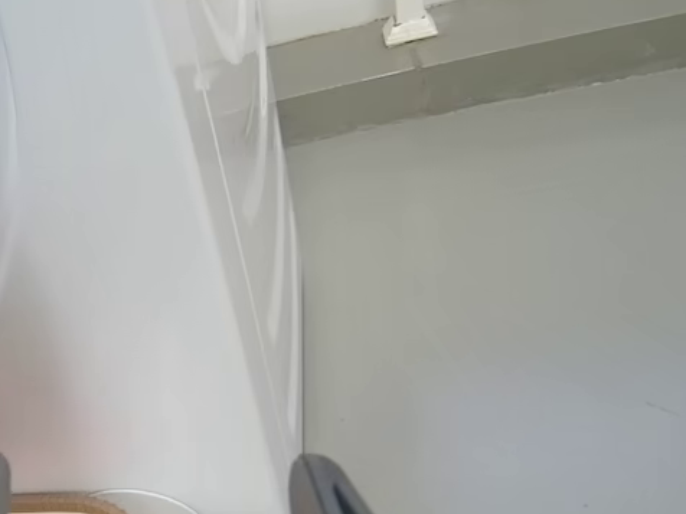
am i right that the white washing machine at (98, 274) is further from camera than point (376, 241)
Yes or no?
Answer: no
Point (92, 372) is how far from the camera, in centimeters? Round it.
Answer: Depth: 37 centimeters.
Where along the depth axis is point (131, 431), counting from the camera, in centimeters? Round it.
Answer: 39 centimeters, roughly.
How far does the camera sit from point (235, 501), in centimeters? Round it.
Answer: Maybe 43 centimeters.
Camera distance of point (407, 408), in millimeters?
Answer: 636 millimeters or so.
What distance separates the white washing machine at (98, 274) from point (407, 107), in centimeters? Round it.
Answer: Straight line: 79 centimeters.
